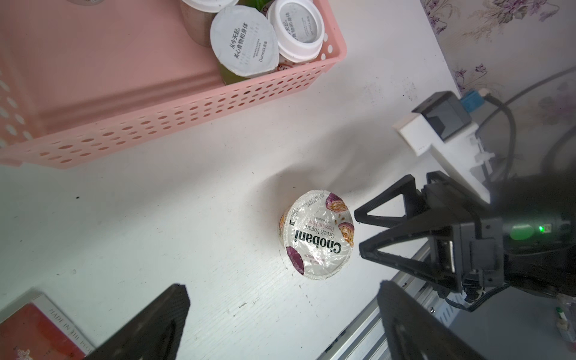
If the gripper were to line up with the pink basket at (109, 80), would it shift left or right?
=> left
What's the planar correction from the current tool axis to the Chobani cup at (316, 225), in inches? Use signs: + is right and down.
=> 1.4, 2.2
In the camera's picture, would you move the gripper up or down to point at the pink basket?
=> up
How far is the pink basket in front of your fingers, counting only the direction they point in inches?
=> 7.1
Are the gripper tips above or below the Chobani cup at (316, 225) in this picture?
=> below
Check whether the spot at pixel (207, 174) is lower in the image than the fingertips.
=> no
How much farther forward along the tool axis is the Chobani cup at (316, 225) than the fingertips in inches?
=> 4.4
